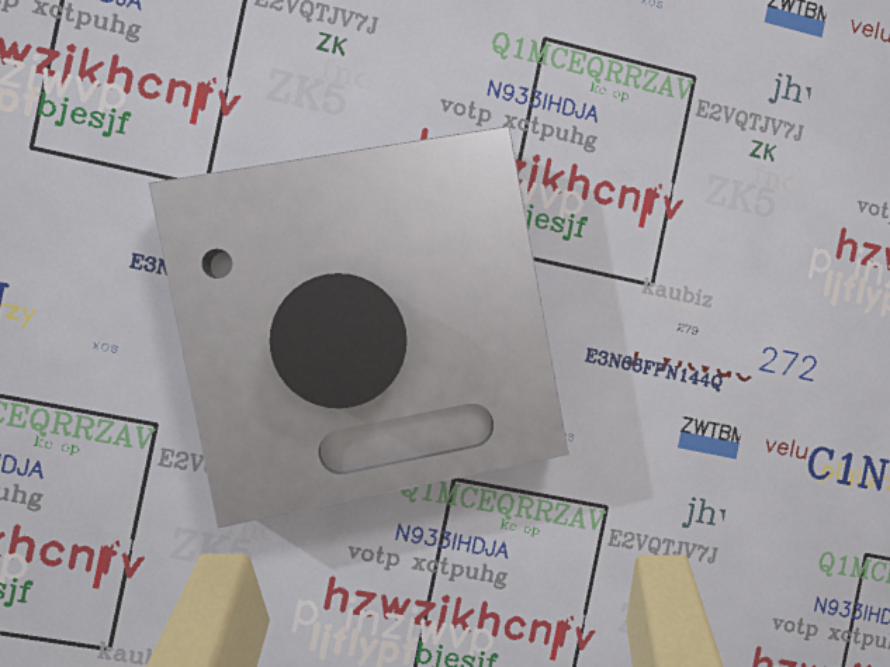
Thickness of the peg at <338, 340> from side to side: 41mm
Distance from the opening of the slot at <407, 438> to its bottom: 6mm
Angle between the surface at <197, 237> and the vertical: 90 degrees
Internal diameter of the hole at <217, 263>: 10mm
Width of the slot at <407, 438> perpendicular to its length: 15mm
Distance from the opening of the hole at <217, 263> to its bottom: 12mm
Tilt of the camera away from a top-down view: 3 degrees
